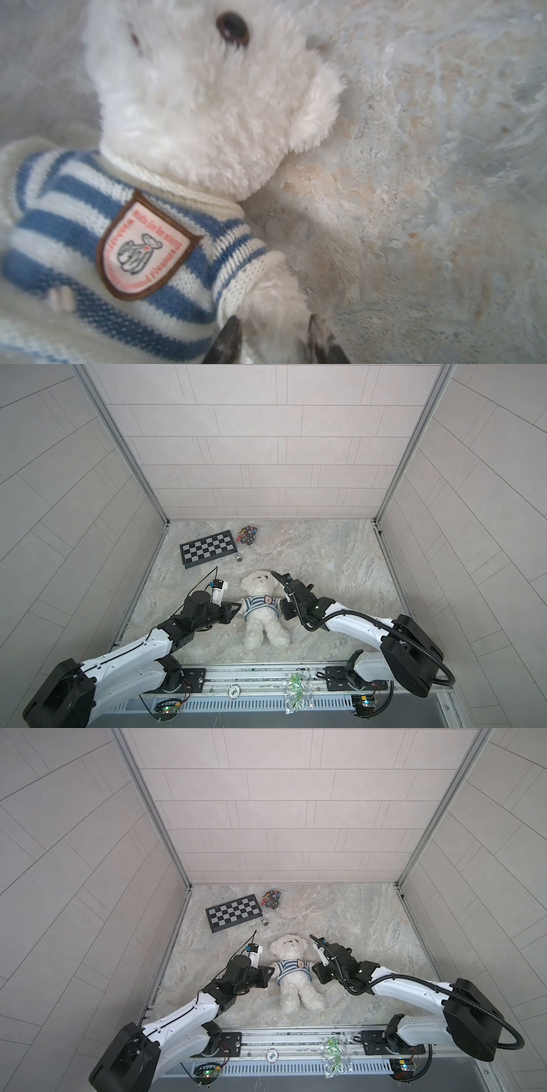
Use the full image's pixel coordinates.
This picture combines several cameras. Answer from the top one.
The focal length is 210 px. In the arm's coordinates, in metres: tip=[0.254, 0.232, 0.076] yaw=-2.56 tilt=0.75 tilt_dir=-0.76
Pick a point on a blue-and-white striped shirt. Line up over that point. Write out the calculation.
Blue-and-white striped shirt: at (75, 215)
Spot straight below the gripper: (286, 303)
Gap right in the image ~ -0.081 m
Gap up in the image ~ 0.046 m
Image right, in the arm's axes = (cos(yaw), sin(yaw)) = (cos(-2.56), sin(-2.56)) = (-0.836, -0.549)
Image up, in the arm's axes = (-sin(yaw), cos(yaw)) = (0.549, -0.836)
Move = gap right * image right + gap up * image up = -0.081 * (-0.836, -0.549) + 0.046 * (0.549, -0.836) = (0.093, 0.006) m
New position = tip + move = (0.254, 0.232) + (0.093, 0.006) = (0.347, 0.238) m
Distance to move = sqrt(0.093**2 + 0.006**2) = 0.093 m
Already lined up (within 0.02 m)? 0.093 >= 0.02, so no
